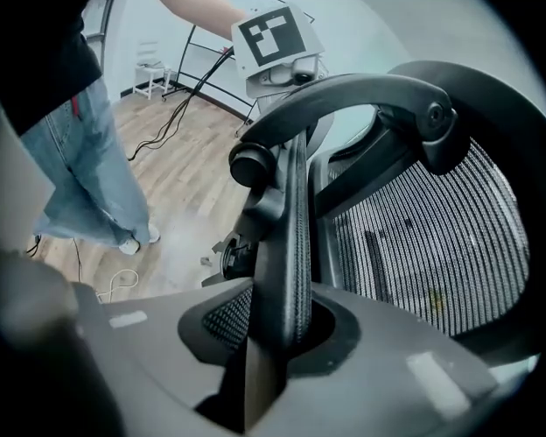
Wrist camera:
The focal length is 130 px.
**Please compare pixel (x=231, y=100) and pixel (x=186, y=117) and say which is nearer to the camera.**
pixel (x=186, y=117)

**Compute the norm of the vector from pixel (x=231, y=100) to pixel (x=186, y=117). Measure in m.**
0.87 m

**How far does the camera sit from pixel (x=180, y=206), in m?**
0.94 m

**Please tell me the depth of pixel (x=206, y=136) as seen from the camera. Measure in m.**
1.36 m

